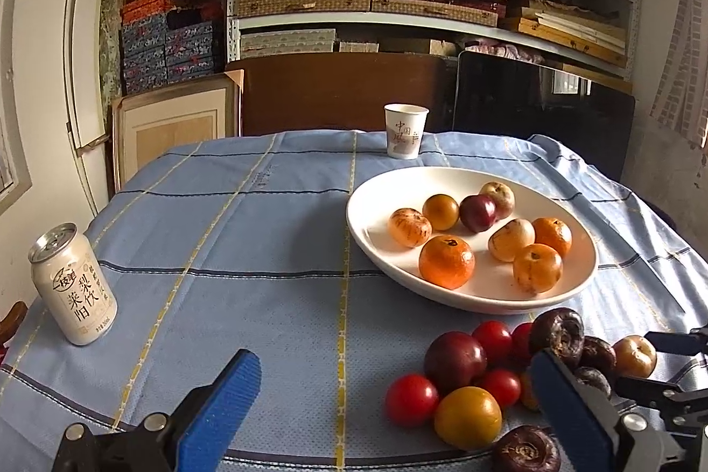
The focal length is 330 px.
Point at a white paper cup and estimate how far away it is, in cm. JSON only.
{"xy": [404, 121], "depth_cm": 49.0}
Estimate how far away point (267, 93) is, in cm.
113.1
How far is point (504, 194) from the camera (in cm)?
35.3
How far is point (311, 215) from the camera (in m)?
0.364
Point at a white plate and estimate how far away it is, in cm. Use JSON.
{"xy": [379, 201], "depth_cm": 35.7}
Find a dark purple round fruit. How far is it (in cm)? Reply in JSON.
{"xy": [526, 456], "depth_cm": 14.7}
